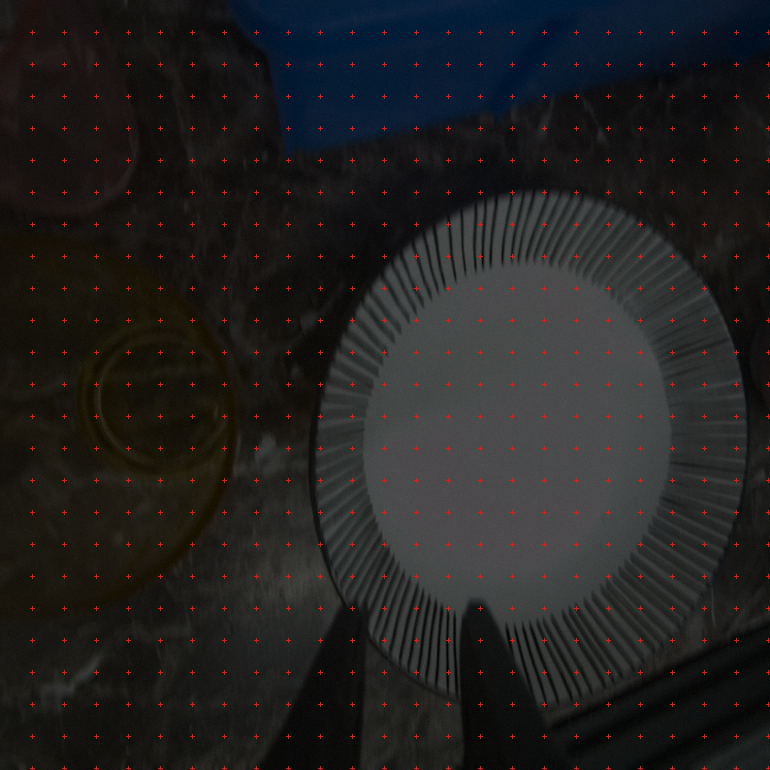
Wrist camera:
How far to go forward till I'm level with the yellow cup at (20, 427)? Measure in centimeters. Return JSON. {"estimate_cm": 8.7}
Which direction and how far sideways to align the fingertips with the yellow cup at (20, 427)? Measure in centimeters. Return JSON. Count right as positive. {"right_cm": -15.3}
